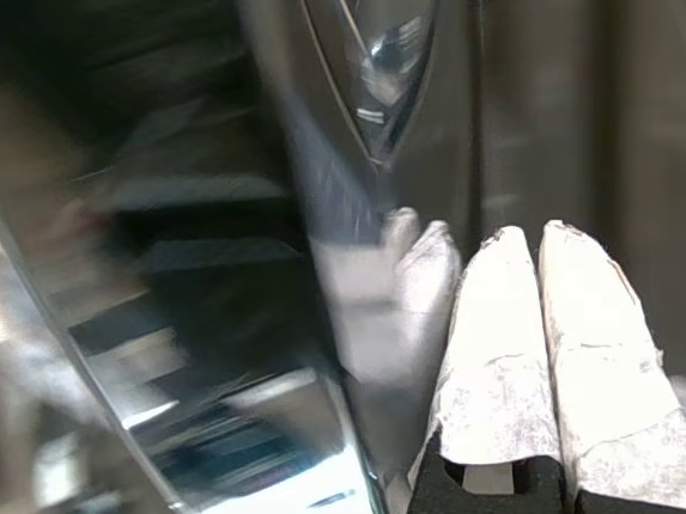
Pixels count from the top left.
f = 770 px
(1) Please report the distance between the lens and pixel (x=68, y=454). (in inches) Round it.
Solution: about 61 in
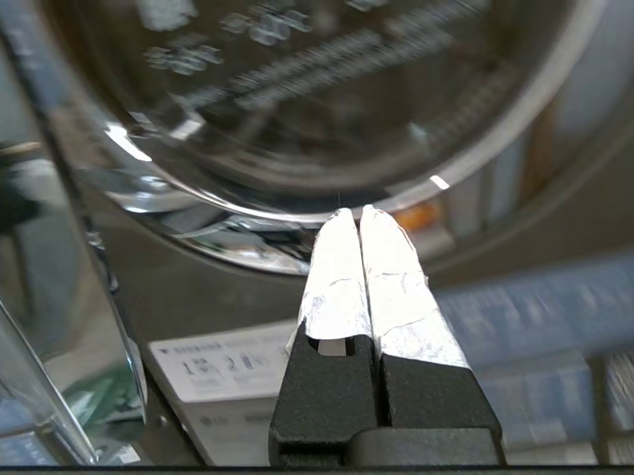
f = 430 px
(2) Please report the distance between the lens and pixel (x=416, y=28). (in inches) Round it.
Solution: about 13 in
